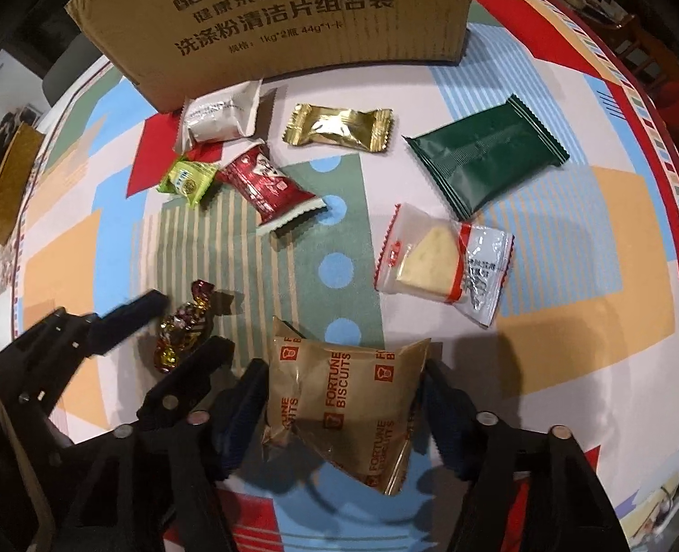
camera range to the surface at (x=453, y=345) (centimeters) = 12
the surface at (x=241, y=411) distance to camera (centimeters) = 8
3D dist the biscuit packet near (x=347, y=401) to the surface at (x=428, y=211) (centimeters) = 10
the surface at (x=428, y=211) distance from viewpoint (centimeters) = 13
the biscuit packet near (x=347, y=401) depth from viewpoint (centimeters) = 9
